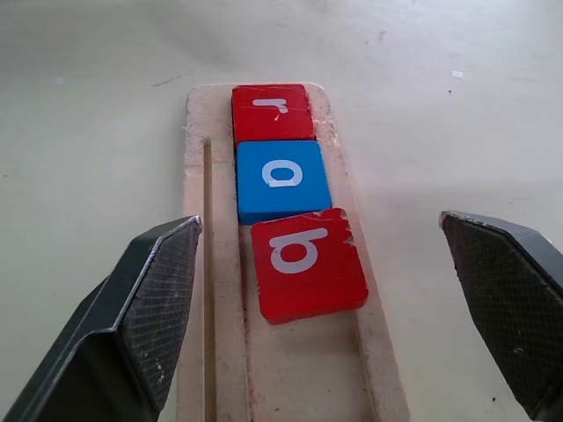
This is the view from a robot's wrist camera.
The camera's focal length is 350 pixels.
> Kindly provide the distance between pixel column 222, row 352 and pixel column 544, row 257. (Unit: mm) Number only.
81
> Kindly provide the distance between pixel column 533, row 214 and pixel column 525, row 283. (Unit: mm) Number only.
91
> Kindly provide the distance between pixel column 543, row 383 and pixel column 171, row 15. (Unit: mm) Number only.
215
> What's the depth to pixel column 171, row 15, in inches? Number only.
7
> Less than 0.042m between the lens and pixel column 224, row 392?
no
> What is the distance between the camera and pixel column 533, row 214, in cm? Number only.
14
